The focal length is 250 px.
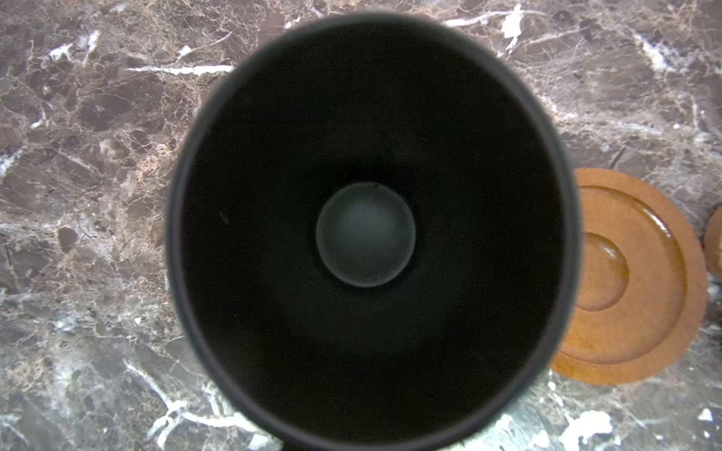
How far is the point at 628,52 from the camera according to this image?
15.5cm

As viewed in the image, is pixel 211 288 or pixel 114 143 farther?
pixel 114 143

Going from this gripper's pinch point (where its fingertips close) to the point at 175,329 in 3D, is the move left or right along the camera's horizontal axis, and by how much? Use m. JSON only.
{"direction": "left", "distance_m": 0.117}

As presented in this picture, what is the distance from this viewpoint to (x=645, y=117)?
0.151 m

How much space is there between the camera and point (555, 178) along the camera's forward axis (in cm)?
5.0

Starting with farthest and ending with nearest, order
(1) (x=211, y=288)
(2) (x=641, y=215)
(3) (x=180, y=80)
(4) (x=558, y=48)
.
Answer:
(3) (x=180, y=80), (4) (x=558, y=48), (2) (x=641, y=215), (1) (x=211, y=288)

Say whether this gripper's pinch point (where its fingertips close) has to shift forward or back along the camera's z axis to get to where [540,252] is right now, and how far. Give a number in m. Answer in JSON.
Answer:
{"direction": "back", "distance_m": 0.038}

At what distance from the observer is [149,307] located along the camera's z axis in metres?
0.173

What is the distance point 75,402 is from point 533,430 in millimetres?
295

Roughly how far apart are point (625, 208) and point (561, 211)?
0.143 m

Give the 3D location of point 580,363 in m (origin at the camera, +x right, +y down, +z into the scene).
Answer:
(0.123, 0.069, 0.135)

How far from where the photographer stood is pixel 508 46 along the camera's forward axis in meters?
0.163

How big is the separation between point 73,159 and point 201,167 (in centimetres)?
21.8

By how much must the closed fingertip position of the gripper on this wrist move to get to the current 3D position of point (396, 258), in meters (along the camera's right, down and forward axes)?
(0.025, -0.034, 0.045)

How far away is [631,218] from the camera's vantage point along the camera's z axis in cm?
14.0

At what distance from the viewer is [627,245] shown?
0.458 feet

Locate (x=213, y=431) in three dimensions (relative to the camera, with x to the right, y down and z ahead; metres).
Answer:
(-0.089, 0.124, 0.162)

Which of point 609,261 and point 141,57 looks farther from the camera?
point 141,57

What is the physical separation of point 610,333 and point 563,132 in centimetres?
11.0

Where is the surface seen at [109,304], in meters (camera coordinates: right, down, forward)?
(-0.168, 0.052, 0.176)

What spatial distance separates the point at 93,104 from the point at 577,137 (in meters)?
0.336

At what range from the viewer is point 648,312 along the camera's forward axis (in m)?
0.135

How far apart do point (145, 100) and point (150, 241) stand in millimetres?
97

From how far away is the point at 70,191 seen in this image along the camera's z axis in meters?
0.186

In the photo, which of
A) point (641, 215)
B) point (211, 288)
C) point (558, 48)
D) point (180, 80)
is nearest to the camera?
point (211, 288)

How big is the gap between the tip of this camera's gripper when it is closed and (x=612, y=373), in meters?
0.146
